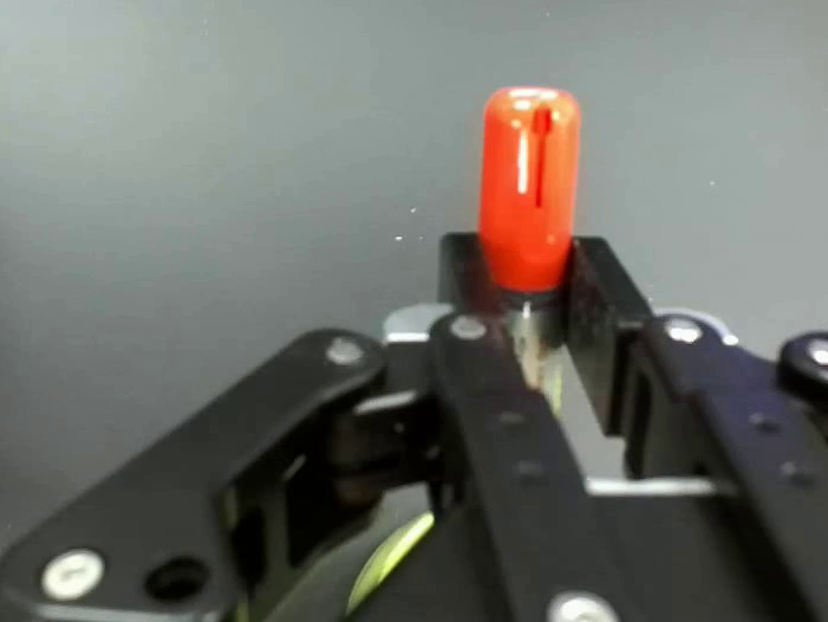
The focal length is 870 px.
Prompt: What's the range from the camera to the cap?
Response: 16cm

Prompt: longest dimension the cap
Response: 4cm

